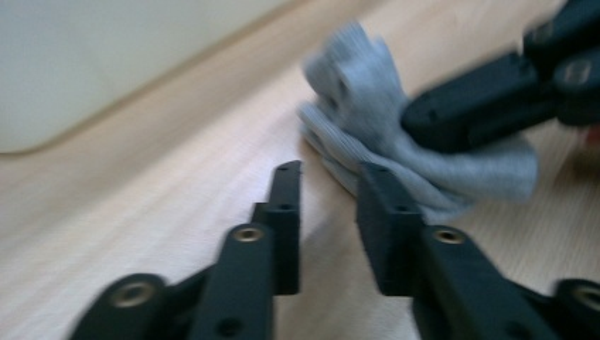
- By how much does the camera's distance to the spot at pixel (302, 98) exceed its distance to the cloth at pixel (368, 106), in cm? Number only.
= 5.8
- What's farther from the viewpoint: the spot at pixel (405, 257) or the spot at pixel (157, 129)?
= spot at pixel (157, 129)
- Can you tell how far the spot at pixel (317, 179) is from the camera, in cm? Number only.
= 13.4
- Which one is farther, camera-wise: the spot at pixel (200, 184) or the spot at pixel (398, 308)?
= spot at pixel (200, 184)
